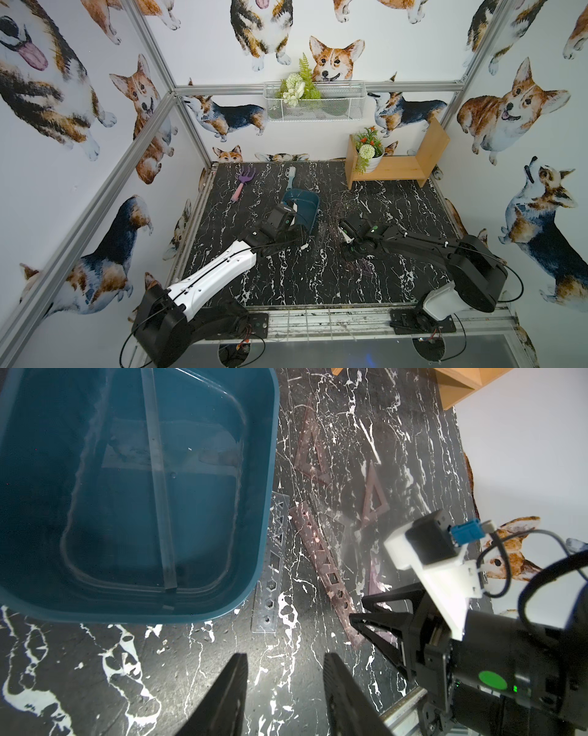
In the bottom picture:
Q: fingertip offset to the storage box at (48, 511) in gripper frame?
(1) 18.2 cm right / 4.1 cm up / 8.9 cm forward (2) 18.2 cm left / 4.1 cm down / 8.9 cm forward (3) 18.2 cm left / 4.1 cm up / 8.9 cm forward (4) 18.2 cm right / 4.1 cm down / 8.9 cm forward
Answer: (3) 18.2 cm left / 4.1 cm up / 8.9 cm forward
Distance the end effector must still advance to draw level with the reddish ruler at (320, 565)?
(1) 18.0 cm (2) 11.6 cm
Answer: (1) 18.0 cm
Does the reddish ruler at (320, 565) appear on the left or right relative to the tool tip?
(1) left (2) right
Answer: (2) right
